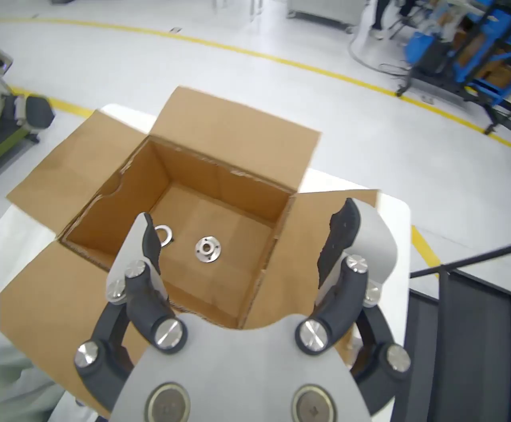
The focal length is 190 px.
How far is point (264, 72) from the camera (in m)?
1.854
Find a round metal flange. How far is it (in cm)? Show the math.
Position in the image: (208, 248)
Edges: (208, 236), (208, 262)
Span in pixels = 262 - 236 = 26 px
Real span ≈ 5.7 cm
Depth = focal length * real span / span in pixels = 190 * 5.7 / 26 = 41.7 cm
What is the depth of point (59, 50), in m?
1.972
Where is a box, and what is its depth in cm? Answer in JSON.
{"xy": [217, 167], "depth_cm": 36.0}
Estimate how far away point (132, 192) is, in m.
0.379
